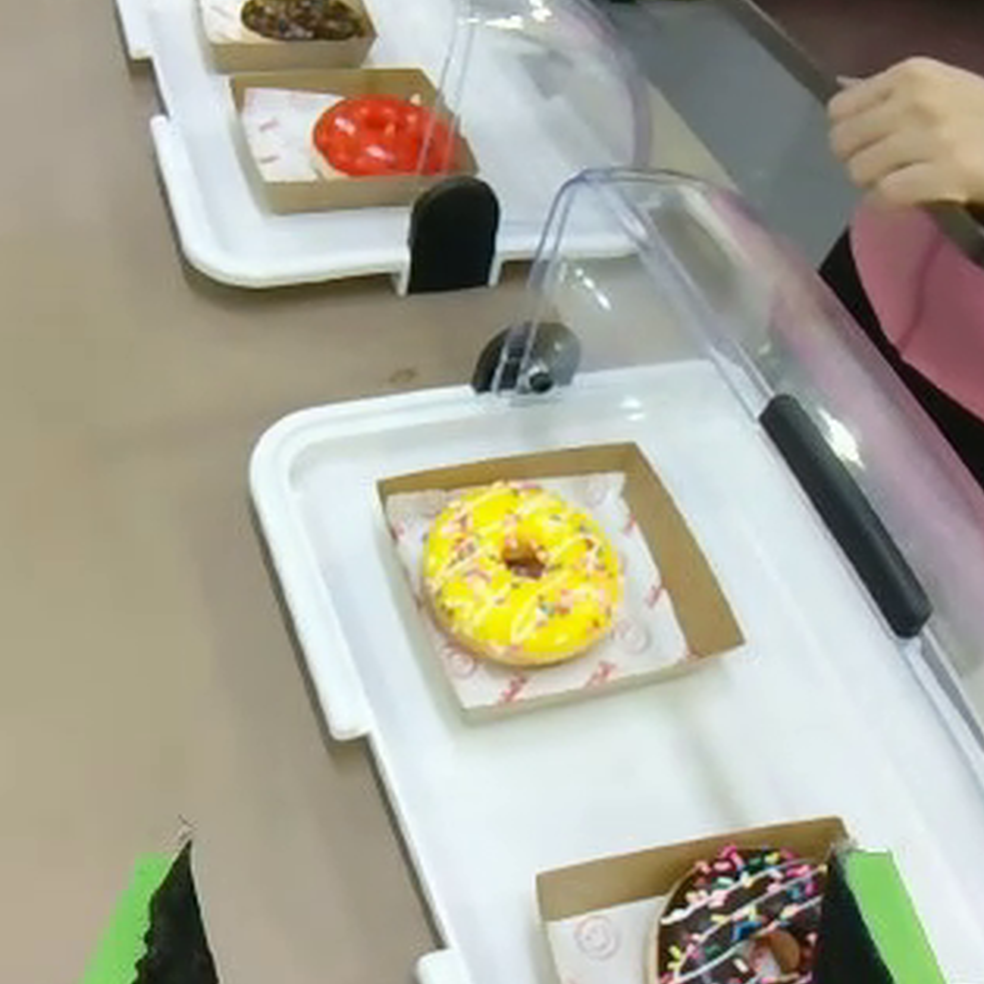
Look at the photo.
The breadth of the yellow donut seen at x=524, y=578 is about 9 cm.
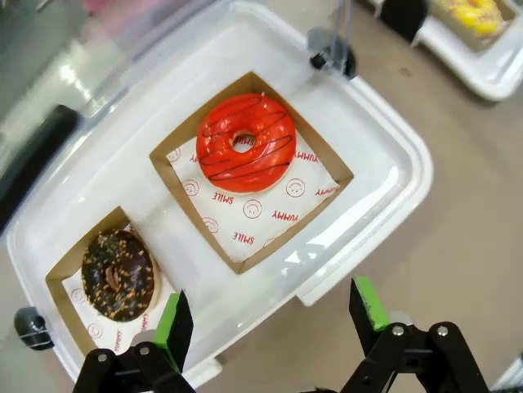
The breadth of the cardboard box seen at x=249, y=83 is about 13 cm.
